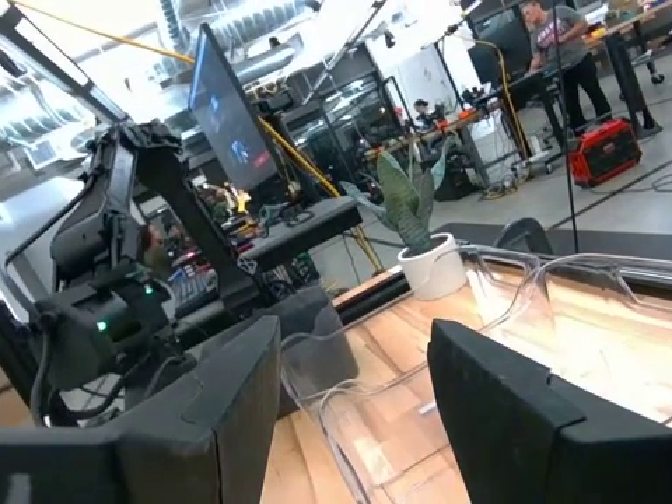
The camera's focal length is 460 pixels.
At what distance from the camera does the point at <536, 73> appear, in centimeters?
381.1 cm
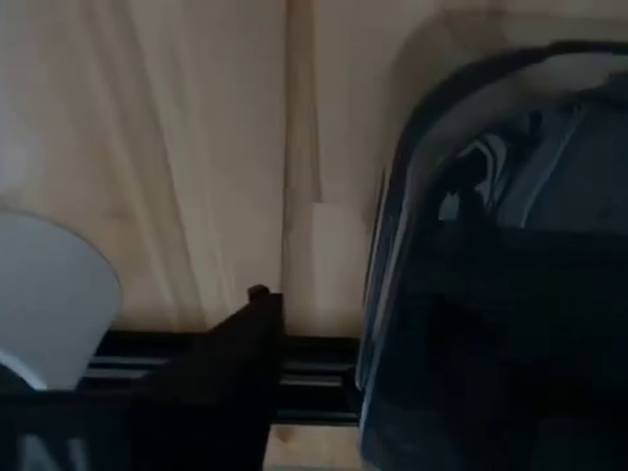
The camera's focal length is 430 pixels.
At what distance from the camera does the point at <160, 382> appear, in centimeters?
6.1 cm
